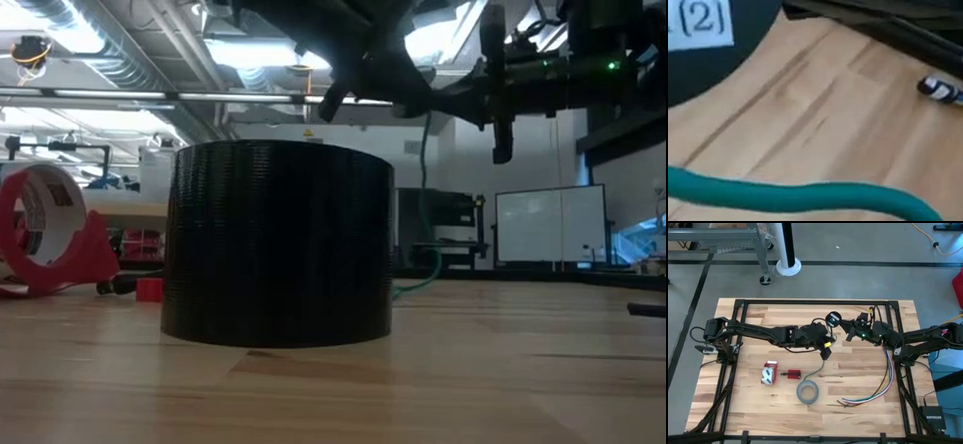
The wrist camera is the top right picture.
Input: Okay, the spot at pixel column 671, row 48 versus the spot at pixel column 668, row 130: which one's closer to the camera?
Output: the spot at pixel column 671, row 48
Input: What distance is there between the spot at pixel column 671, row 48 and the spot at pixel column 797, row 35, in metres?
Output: 0.413 metres
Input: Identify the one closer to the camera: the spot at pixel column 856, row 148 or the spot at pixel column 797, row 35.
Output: the spot at pixel column 856, row 148
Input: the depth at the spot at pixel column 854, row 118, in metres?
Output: 0.416 metres
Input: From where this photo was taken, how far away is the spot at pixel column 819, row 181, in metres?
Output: 0.362 metres
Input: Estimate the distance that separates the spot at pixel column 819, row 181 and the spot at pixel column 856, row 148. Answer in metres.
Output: 0.047 metres
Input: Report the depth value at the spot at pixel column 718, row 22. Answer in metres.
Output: 0.084 metres
